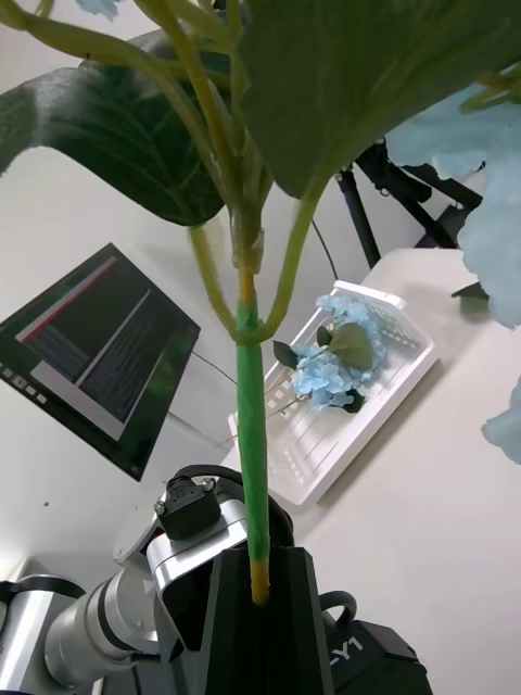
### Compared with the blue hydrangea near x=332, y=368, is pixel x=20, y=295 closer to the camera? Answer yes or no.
no

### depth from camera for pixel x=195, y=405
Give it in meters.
2.34

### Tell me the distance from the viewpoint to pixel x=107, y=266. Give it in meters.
2.26

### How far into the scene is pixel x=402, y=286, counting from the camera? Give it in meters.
0.90

